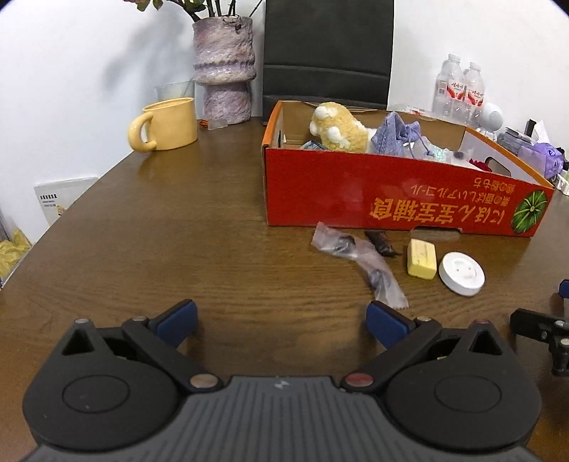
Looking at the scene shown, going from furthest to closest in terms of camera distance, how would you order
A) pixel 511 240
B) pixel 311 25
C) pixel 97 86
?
1. pixel 97 86
2. pixel 311 25
3. pixel 511 240

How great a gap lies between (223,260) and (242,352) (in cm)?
7.8

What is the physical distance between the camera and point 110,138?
2.060 ft

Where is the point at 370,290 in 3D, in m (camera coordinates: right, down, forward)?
(0.059, 0.035, 0.172)

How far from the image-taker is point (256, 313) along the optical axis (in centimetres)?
15.8

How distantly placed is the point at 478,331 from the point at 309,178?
0.503 feet

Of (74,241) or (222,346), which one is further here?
(74,241)

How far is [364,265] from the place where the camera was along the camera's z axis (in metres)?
0.180

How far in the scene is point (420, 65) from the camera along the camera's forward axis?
492 millimetres

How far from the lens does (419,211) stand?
0.683 ft

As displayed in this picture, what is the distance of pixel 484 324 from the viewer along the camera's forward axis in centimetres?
7.7

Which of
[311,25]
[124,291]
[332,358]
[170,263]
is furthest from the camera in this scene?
[311,25]

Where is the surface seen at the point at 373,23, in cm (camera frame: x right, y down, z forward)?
(17.4, -41.3, 36.5)

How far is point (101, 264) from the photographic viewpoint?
187 mm

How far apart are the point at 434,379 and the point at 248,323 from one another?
0.116 metres

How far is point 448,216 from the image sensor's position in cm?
21.0

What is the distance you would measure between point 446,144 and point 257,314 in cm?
42.1

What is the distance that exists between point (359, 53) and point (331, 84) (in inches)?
3.45

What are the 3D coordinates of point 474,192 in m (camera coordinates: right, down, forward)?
(0.170, -0.042, 0.190)

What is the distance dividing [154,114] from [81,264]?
285 mm

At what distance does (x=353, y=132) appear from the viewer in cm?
29.1

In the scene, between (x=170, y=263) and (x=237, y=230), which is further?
(x=237, y=230)

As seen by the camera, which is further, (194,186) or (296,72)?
(296,72)
